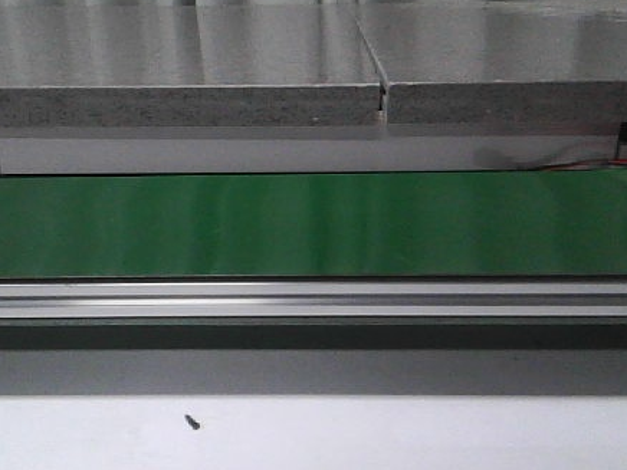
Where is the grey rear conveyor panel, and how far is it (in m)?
(91, 151), 0.689 m
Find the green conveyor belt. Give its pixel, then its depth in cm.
(531, 222), 41.4 cm
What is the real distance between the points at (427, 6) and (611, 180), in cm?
87.4
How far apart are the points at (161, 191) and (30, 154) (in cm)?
28.1
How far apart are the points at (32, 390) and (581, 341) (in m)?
0.319
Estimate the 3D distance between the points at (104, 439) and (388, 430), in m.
0.142
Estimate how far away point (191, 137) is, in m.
0.683
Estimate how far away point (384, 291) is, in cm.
36.3
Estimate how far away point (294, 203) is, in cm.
45.1
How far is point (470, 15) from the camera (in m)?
1.232
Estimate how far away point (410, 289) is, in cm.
36.2
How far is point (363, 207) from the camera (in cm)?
43.8
